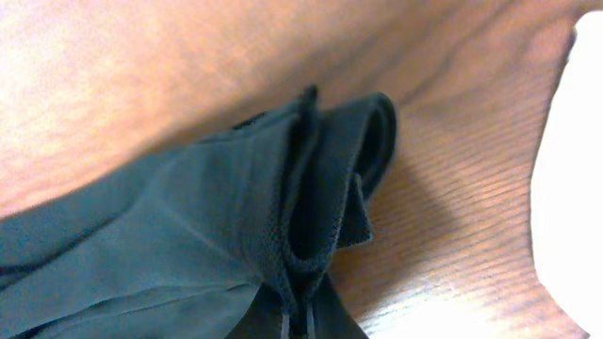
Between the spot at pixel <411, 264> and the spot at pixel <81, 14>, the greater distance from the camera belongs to the spot at pixel <81, 14>.
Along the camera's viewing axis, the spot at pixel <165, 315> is 23.6 centimeters out.
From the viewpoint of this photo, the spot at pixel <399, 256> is 18.7 centimeters away.
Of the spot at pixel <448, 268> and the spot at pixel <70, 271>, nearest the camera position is the spot at pixel <448, 268>.
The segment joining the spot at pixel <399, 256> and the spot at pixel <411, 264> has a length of 0.8 centimeters.
